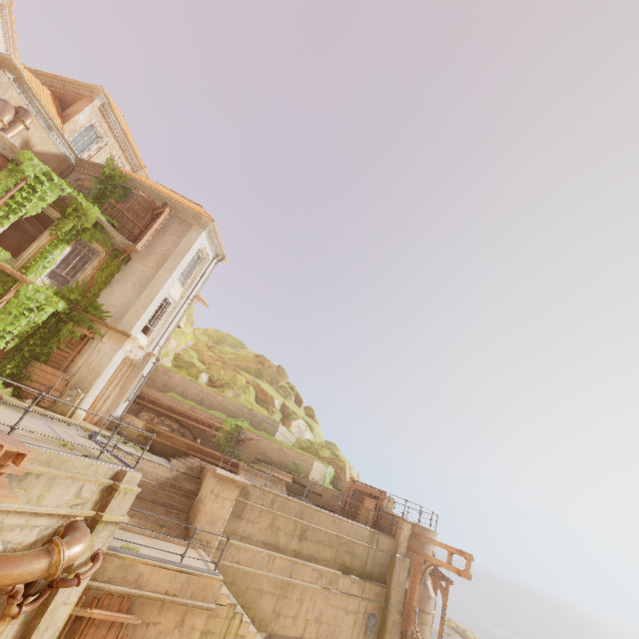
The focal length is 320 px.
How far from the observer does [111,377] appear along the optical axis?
18.1 m

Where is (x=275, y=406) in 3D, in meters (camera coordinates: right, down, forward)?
(-4.43, 8.70, 31.83)

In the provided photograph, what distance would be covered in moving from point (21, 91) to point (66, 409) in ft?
52.3

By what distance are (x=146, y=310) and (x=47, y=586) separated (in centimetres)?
1268

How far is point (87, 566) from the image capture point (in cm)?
761

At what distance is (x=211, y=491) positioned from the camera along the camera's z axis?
39.7ft

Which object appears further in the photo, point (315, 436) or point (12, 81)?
point (315, 436)

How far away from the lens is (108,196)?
1850 cm

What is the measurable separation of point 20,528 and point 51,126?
2054 cm

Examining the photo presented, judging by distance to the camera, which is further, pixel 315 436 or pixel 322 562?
pixel 315 436

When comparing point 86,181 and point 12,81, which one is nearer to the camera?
point 12,81

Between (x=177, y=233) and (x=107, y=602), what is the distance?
1724cm

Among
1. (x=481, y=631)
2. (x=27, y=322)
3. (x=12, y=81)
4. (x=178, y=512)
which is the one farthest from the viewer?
(x=481, y=631)

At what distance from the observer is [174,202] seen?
19.5 m

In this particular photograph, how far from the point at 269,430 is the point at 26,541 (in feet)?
59.0

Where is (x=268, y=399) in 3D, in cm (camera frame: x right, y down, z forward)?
(-514, 804, 3195)

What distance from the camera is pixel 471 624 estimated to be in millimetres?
51625

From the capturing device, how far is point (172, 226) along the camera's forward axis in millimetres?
19578

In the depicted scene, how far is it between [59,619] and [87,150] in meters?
23.8

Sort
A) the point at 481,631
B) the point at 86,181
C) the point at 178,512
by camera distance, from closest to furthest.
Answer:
the point at 178,512 → the point at 86,181 → the point at 481,631

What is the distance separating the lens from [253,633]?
32.8 feet

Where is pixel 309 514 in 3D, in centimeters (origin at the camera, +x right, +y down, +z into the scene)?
(-49, 908, 1486)

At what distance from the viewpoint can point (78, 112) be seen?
18734mm
